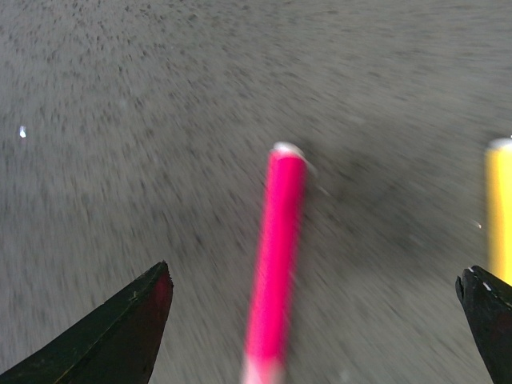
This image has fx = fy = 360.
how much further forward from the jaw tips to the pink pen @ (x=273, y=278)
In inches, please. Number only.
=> 1.7
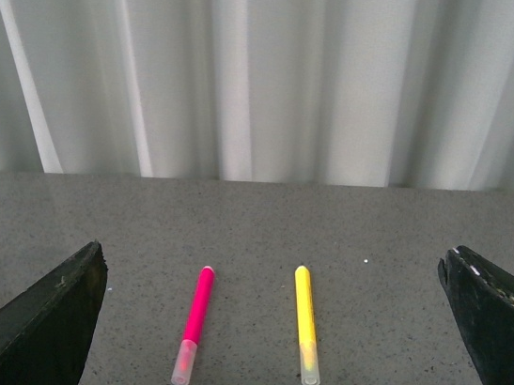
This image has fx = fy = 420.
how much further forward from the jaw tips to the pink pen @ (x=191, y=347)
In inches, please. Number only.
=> 6.7
